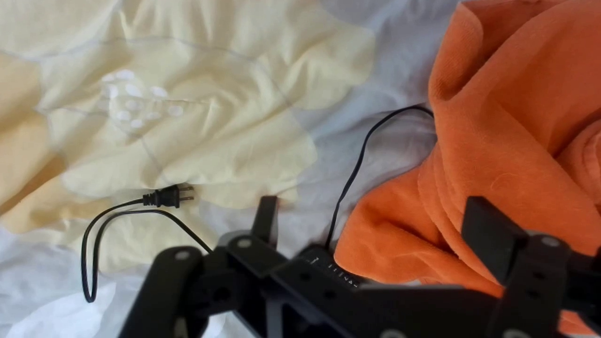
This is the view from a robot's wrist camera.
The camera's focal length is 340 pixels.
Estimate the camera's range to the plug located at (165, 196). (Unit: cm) 36.9 cm
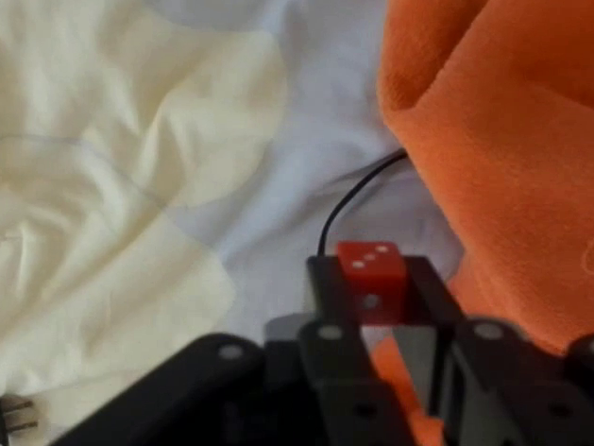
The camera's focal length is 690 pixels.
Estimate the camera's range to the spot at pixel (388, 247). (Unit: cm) 16.8 cm
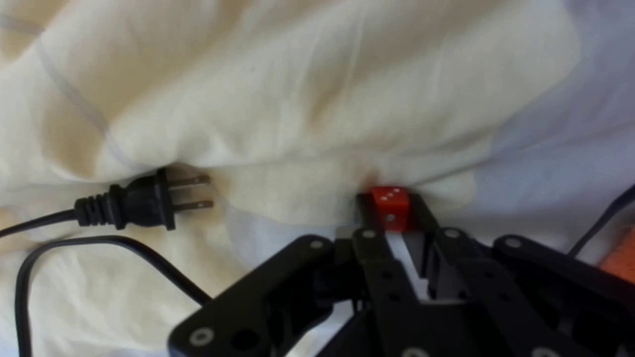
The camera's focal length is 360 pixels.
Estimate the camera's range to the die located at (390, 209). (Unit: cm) 15.1 cm
